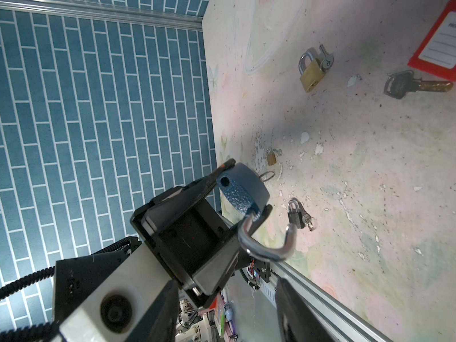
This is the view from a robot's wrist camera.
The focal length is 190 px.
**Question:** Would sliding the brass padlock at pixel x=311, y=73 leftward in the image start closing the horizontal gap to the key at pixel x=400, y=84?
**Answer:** no

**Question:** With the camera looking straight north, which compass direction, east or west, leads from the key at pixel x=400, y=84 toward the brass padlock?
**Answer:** west

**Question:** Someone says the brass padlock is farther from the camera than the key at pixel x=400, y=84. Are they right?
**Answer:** yes

